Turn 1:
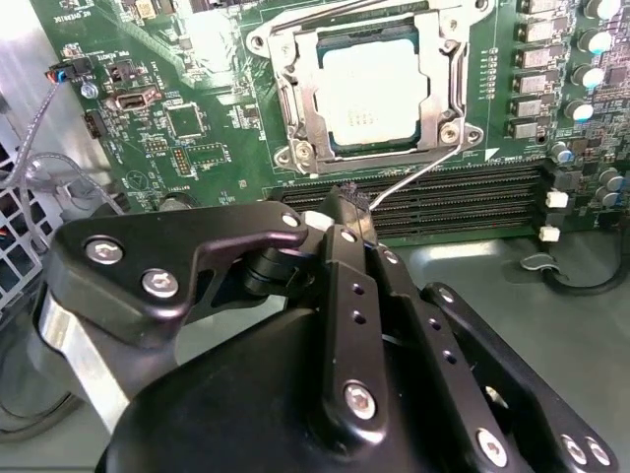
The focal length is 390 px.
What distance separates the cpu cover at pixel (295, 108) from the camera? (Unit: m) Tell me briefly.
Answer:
The cpu cover at pixel (295, 108) sits about 0.180 m away.
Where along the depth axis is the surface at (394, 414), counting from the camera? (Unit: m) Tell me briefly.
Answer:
Depth: 0.072 m.
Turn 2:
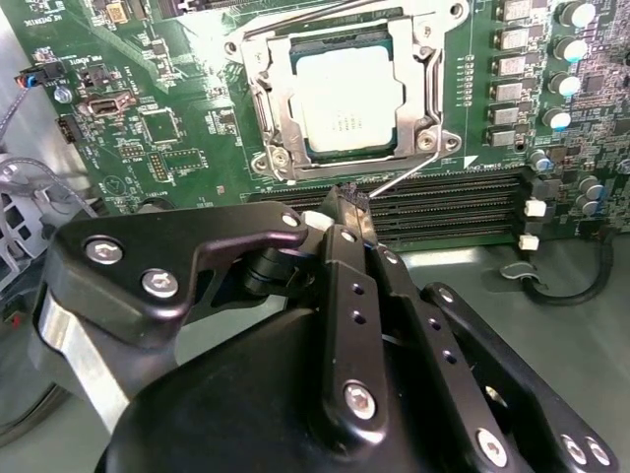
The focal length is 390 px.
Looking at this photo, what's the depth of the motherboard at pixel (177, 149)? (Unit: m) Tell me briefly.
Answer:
Roughly 0.199 m.
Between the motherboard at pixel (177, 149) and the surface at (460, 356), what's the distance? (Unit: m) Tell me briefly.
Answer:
It's about 0.167 m.
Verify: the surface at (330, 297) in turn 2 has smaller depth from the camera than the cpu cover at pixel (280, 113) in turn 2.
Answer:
yes
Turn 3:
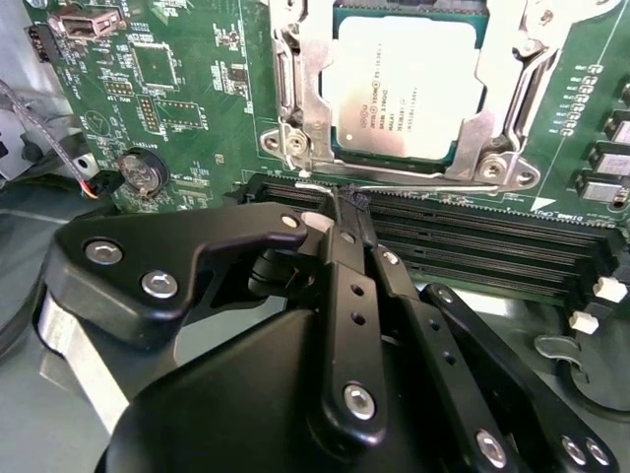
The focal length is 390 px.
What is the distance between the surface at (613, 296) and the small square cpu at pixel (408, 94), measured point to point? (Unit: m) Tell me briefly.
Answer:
The distance is about 0.101 m.
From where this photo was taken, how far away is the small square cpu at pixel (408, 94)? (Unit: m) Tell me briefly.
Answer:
Its depth is about 0.120 m.
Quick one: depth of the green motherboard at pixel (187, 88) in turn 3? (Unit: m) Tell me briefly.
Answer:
Somewhere near 0.150 m.
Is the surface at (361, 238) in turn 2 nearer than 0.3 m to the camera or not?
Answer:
yes
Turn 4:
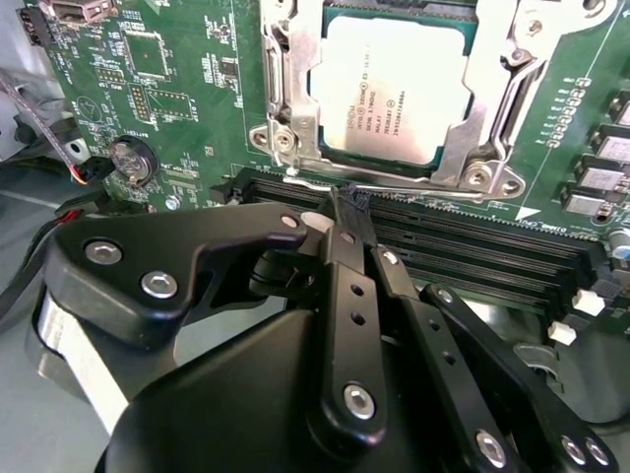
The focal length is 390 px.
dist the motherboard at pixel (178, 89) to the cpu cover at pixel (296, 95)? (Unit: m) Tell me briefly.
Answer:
Close to 0.053 m.
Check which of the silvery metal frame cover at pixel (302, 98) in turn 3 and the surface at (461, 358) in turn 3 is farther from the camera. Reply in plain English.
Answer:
The silvery metal frame cover at pixel (302, 98) in turn 3, by depth.
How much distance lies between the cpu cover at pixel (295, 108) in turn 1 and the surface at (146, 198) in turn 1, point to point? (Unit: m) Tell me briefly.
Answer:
Just about 0.105 m.
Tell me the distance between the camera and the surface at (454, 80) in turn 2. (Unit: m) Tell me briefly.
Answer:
Close to 0.169 m.
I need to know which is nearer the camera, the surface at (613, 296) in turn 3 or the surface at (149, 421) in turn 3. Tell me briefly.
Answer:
The surface at (149, 421) in turn 3 is in front.
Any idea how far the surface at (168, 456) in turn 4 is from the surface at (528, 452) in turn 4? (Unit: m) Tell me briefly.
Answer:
Roughly 0.073 m.
